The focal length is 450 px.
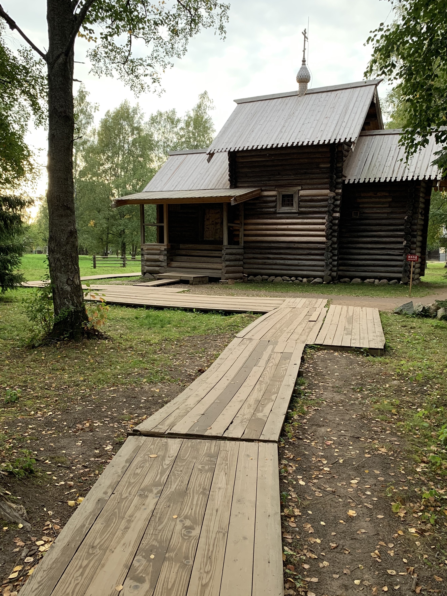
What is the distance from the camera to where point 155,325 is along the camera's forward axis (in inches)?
343

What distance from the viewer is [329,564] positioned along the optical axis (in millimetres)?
2384

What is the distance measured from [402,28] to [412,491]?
4779mm

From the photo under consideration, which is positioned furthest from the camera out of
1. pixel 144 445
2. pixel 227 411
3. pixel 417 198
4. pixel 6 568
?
pixel 417 198

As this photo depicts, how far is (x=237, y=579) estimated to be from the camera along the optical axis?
6.78 ft

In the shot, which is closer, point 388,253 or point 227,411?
point 227,411

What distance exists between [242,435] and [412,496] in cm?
130

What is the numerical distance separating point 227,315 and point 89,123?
33.6 meters

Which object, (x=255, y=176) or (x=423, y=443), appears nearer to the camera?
(x=423, y=443)

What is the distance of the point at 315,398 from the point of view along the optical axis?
4.90m

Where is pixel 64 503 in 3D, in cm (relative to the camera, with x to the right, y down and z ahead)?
(-102, 132, 285)

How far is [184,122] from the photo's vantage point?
40.8 m

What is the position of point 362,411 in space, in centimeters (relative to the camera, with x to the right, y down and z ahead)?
(143, 117, 456)

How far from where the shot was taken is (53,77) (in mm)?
6362

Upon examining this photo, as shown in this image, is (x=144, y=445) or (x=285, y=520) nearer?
(x=285, y=520)

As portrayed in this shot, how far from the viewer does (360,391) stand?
513 centimetres

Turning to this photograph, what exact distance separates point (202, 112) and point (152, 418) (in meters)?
40.1

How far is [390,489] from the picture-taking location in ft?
10.2

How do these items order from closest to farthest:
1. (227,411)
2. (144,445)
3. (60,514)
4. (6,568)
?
(6,568) < (60,514) < (144,445) < (227,411)

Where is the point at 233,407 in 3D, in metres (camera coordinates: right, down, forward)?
(0.09, 1.04, 4.21)

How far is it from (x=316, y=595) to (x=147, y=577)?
0.83m

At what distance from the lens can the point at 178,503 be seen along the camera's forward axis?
2669 millimetres

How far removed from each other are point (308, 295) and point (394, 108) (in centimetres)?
2103
